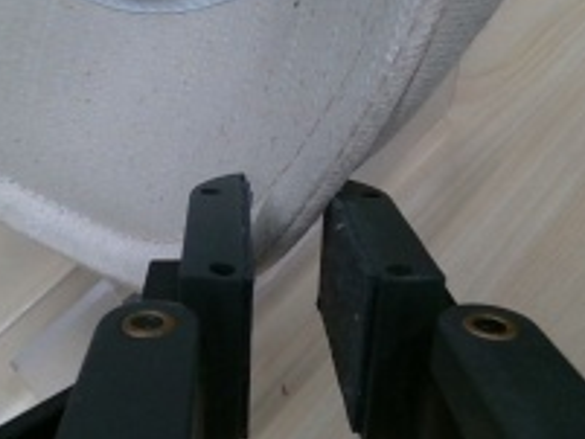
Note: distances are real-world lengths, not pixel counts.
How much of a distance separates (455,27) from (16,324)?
0.18 m

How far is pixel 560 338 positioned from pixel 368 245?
135mm

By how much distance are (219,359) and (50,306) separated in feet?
0.49

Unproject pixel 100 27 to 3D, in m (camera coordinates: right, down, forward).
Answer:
(-0.049, -0.049, 0.159)

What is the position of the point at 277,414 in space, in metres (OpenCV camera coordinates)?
(-0.005, 0.059, 0.189)

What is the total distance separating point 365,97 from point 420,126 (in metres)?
0.17

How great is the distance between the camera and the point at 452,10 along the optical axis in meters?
0.09

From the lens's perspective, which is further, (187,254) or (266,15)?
(266,15)

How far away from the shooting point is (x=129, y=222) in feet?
0.48

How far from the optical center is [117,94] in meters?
0.15

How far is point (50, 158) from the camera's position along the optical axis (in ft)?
0.50

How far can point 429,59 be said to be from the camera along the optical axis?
9.1 centimetres

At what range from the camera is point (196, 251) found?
87 mm

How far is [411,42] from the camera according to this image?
8.8 cm

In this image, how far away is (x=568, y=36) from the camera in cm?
28.4

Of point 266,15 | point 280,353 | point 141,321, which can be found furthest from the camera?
point 280,353

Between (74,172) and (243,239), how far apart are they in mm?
77

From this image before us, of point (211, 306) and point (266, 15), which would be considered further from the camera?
point (266, 15)

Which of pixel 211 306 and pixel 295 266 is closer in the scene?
pixel 211 306

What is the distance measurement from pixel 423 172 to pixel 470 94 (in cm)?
4.7

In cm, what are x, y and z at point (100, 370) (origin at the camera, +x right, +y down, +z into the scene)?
(-2.1, 1.6, 6.5)

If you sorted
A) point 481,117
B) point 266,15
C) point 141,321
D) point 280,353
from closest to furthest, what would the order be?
point 141,321, point 266,15, point 280,353, point 481,117

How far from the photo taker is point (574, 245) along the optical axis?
0.22 meters
